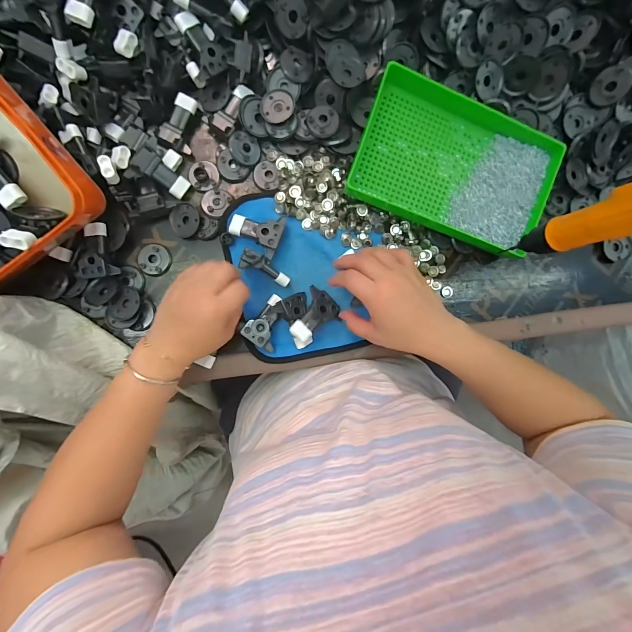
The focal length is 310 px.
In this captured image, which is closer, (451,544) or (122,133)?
(451,544)

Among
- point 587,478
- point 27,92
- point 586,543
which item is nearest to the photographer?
point 586,543

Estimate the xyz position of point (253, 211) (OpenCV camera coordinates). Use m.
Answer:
(-0.080, -0.133, 0.397)

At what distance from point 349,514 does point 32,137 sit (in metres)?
0.43

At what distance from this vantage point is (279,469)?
0.884ft

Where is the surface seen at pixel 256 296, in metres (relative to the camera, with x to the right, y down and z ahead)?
(-0.076, -0.025, 0.399)

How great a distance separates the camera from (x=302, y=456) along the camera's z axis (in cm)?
27.4

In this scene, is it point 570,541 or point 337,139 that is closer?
point 570,541

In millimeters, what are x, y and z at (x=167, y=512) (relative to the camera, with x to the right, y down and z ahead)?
(-329, 436, 691)

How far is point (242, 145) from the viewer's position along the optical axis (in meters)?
0.39

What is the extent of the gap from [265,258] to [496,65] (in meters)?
0.36

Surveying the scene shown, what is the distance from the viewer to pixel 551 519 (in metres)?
0.20

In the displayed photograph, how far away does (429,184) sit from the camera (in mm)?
394

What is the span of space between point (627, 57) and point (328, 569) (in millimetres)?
619

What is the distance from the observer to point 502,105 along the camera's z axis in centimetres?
37.6

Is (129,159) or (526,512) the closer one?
(526,512)

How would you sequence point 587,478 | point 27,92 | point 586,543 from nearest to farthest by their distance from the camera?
1. point 586,543
2. point 587,478
3. point 27,92

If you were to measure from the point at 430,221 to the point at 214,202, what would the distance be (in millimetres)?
271

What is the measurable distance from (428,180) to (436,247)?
0.278 feet

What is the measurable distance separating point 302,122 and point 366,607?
1.525 feet

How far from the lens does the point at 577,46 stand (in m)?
0.36

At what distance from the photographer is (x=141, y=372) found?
0.30m

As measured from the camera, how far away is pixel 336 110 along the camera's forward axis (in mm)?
391
